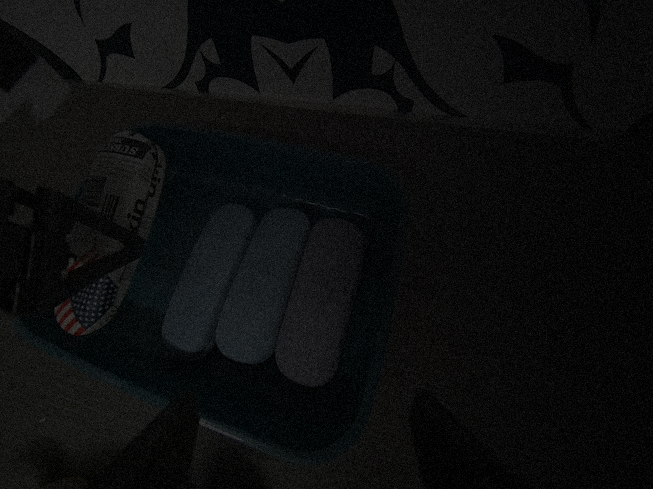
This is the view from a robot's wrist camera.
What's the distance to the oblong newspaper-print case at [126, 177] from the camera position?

8.9 inches

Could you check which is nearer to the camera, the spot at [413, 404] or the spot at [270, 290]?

the spot at [413, 404]

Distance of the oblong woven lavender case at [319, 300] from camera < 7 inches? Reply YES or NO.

NO

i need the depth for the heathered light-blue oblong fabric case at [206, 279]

10.8 inches

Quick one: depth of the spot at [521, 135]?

14.6 inches

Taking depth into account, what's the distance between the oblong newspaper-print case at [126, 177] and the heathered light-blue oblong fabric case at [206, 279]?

4.4 inches

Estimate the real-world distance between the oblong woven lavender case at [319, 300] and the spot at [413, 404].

6.3 inches

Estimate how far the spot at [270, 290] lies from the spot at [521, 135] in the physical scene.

14.4 inches

